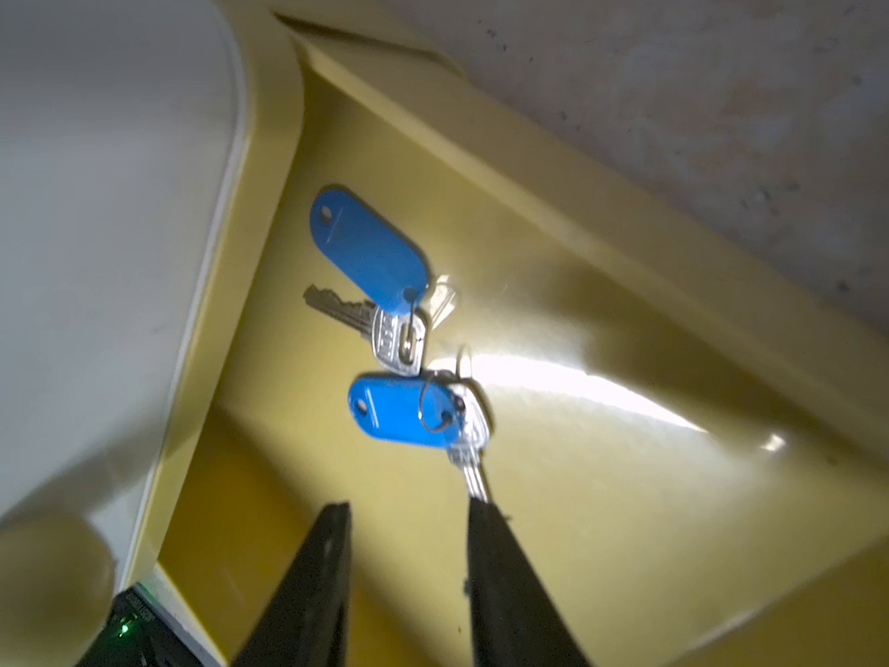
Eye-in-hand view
Operator: how far left or right do the fingers have to go to be in line with the blue-tagged key @ (355, 237)
No need to be exact. Answer in a sentence.
Robot: Seen from the wrist camera, the blue-tagged key @ (355, 237) is offset from the fingertips by 14 mm left.
Operator: Using the camera on my hand, how far up or down is the blue-tagged key @ (355, 237) from where I point? No need to be exact. Answer in a sentence.
Robot: To bring the jaws onto the blue-tagged key @ (355, 237) vertically in the wrist view, the gripper should travel 30 mm up.
Operator: how far ahead of the gripper tips is the blue-tagged key @ (355, 237) along its axis
No need to be exact. Answer in a sentence.
Robot: Looking down the gripper's axis, the fingertips are behind the blue-tagged key @ (355, 237) by 77 mm.
